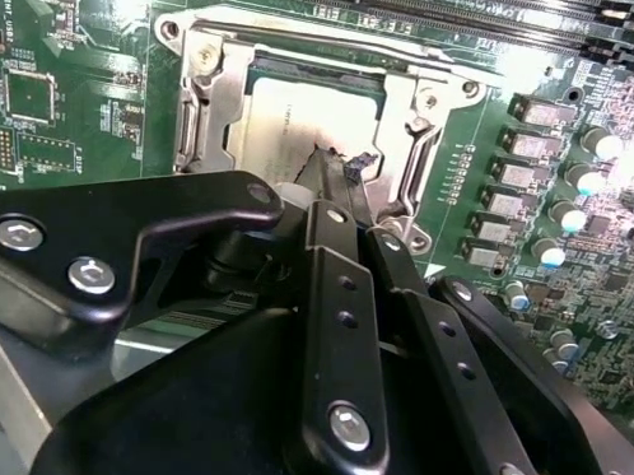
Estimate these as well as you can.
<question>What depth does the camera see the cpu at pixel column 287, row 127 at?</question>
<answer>about 156 mm</answer>
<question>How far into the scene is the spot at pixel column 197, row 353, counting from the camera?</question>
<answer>about 73 mm</answer>
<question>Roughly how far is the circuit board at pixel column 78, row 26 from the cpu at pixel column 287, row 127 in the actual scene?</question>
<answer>about 72 mm</answer>
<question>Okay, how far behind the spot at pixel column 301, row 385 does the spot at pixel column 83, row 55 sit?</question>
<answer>about 84 mm</answer>
